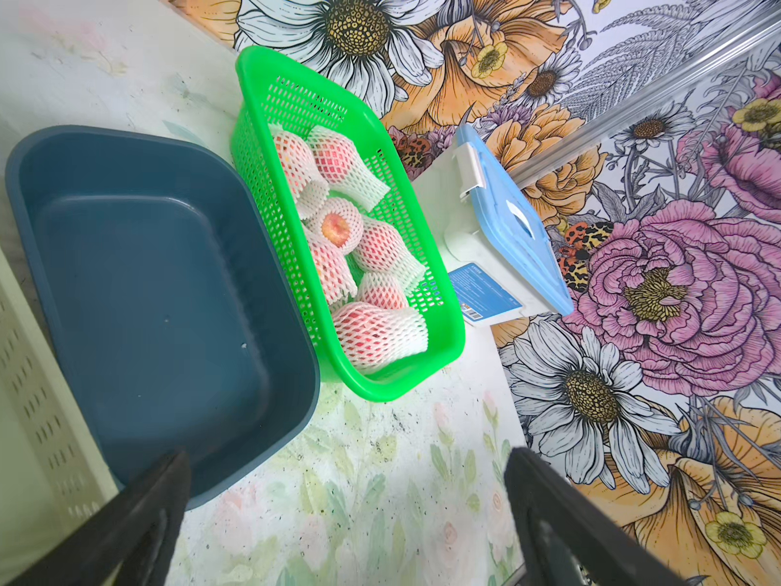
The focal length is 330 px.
**Thinking about the basket near (291, 98), would the blue tub near (181, 340) need to go farther away from the camera or closer to the camera to end up in the same spot?**
farther

**With respect to the image's vertical axis, is the basket near (291, 98) displaced down or up from the blue tub near (181, 340)?**
up

**Sideways direction to move the gripper away from the blue tub near (181, 340)?**
right

**In the picture, do the jaws of the gripper sit to the left or to the right of the basket near (291, 98)?**
right

